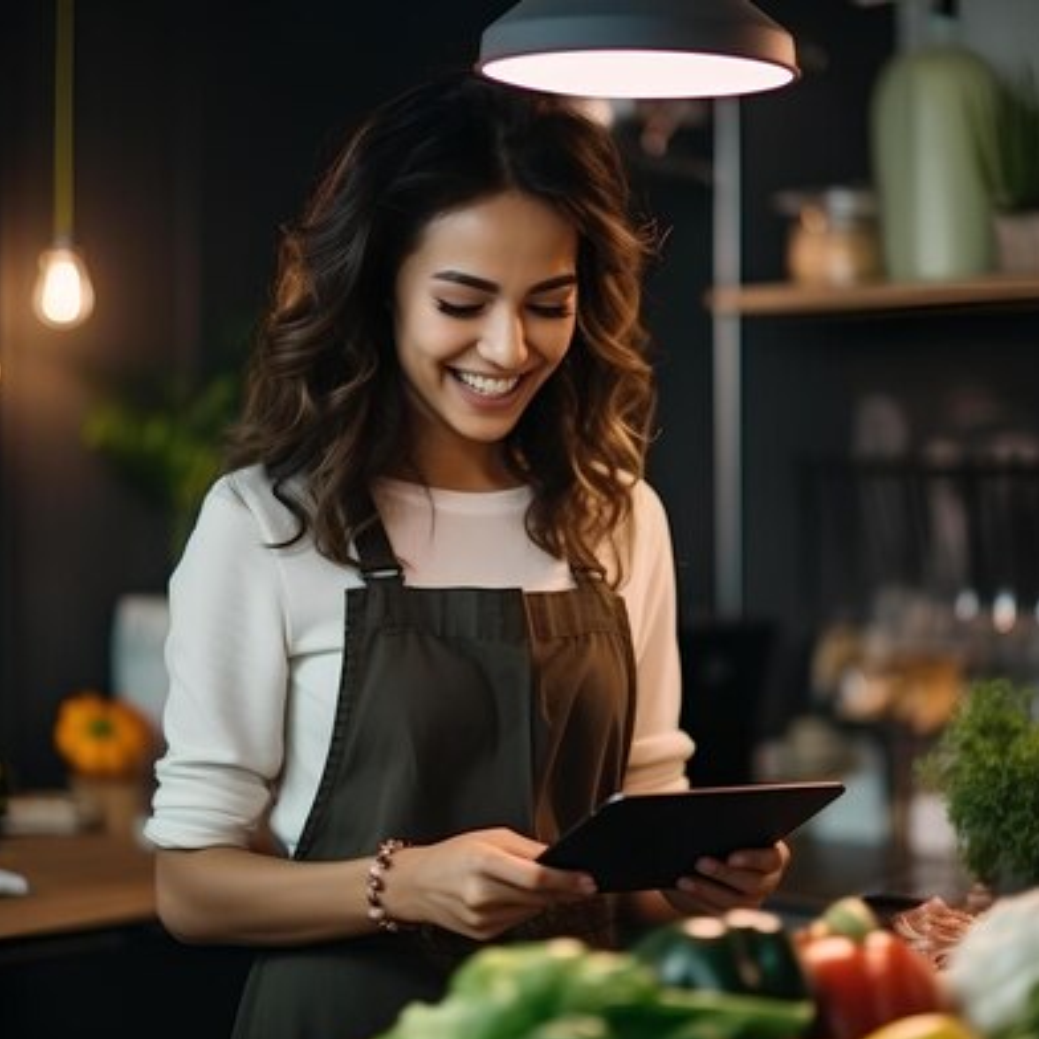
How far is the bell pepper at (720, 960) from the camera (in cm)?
170.5
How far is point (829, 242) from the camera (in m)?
4.184
